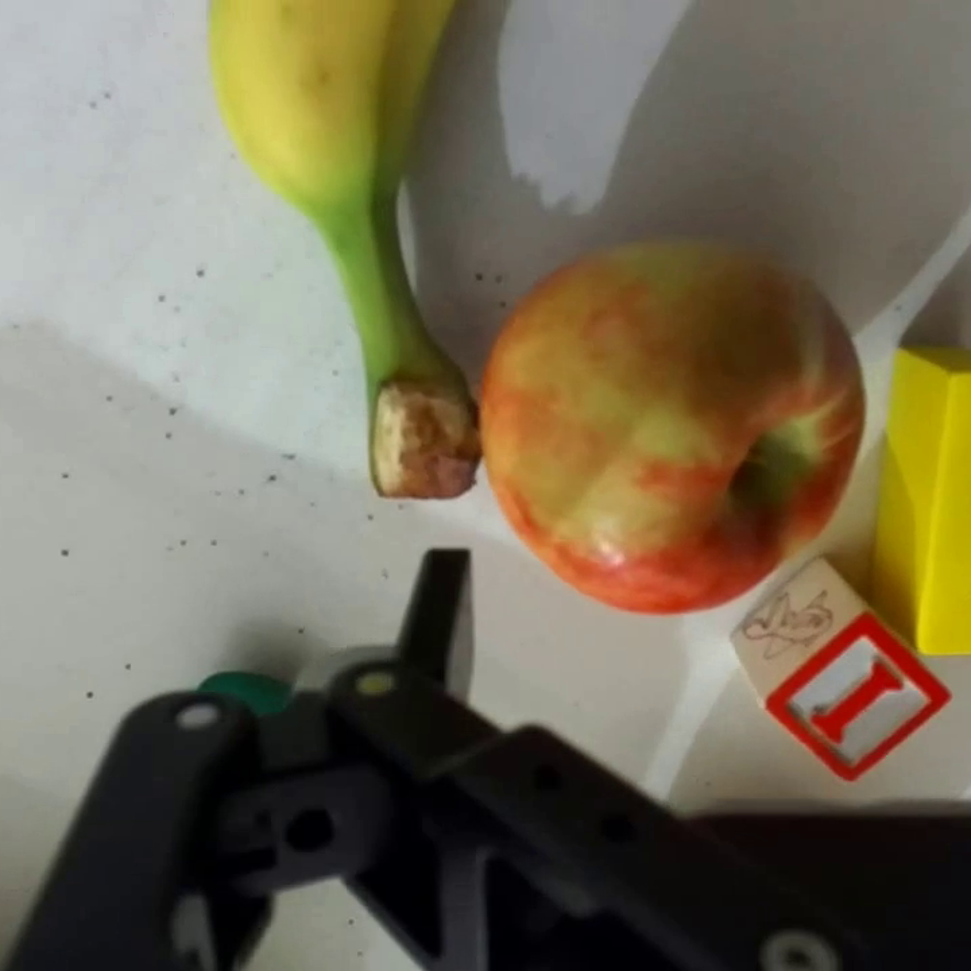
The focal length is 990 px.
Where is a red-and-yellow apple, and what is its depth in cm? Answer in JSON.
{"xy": [669, 426], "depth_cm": 15.2}
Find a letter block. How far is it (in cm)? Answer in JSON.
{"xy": [852, 681], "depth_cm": 20.9}
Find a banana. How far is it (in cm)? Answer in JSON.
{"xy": [312, 107], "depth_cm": 16.6}
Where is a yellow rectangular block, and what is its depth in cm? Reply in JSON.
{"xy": [944, 499], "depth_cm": 19.9}
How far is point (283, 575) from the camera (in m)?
0.223
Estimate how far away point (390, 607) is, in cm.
22.7
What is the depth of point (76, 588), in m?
0.222
